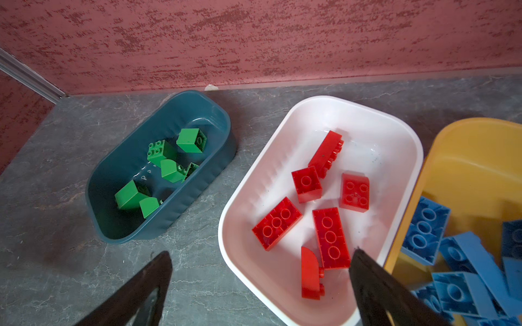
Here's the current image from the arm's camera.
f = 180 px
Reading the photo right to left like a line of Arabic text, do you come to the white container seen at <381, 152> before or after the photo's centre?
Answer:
before
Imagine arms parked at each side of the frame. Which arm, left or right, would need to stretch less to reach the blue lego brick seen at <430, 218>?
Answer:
right
